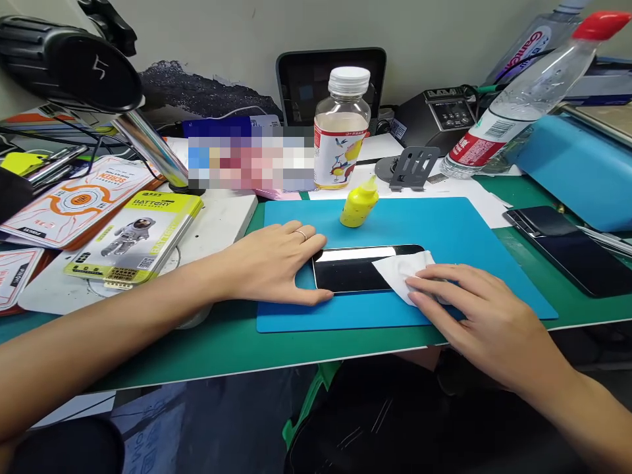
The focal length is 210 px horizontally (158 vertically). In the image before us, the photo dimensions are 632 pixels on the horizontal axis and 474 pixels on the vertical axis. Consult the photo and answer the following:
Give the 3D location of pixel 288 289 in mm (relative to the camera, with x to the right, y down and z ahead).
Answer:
(-27, 69, 207)

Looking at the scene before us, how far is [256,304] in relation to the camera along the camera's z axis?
0.758ft

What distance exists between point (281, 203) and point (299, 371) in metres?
0.94

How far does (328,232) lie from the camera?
307 mm

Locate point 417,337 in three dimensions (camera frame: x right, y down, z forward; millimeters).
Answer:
(103, 135, 222)

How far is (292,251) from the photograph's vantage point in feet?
0.73

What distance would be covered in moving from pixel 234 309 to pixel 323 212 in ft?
0.68

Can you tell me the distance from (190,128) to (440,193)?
1.571ft

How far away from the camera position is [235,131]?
38.7 cm

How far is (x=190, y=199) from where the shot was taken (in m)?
0.27

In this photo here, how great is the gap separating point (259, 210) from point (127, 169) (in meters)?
0.21

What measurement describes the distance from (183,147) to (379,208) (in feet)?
1.19

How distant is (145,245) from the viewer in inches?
9.10

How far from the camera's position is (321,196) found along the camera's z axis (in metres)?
0.34

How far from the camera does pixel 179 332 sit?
8.60 inches

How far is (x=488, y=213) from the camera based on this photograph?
0.33 metres

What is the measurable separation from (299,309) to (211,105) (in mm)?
509

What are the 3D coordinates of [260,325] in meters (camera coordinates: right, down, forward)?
(-0.059, 0.123, 0.220)
